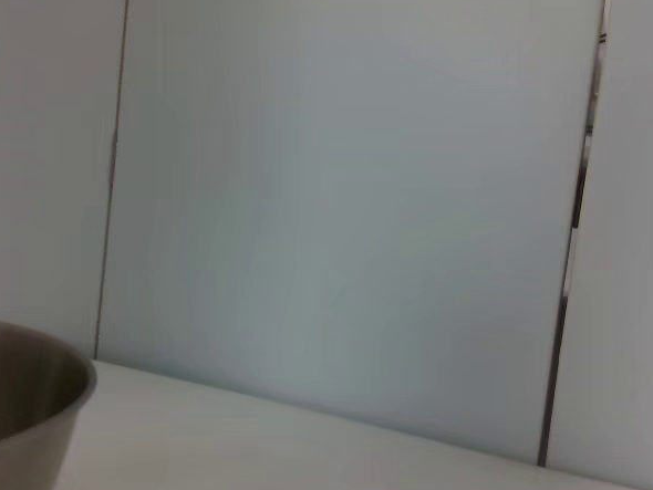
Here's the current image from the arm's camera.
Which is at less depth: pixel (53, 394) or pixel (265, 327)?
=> pixel (53, 394)
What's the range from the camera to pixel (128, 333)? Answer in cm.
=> 61.8 cm
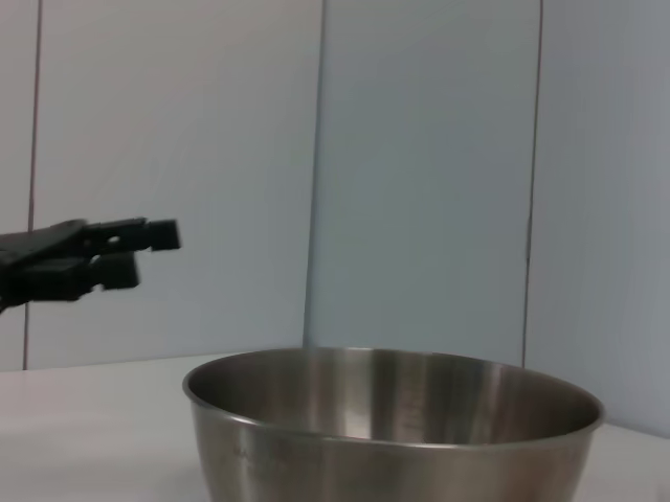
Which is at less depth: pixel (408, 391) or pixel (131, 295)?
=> pixel (408, 391)
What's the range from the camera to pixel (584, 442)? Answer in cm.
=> 29.0 cm
